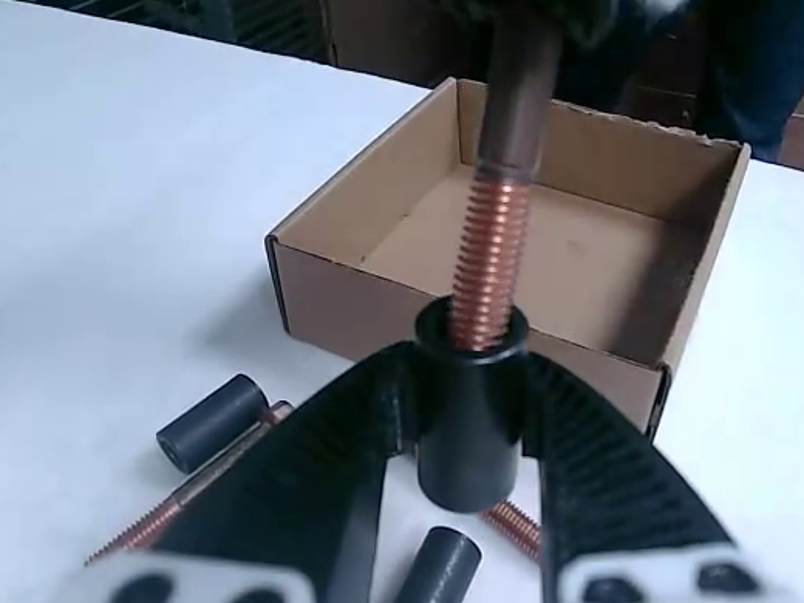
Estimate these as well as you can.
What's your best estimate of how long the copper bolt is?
roughly 5.6 cm
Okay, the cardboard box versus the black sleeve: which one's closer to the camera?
the black sleeve
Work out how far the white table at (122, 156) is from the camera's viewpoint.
roughly 39.6 cm
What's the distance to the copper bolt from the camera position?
roughly 11.7 cm
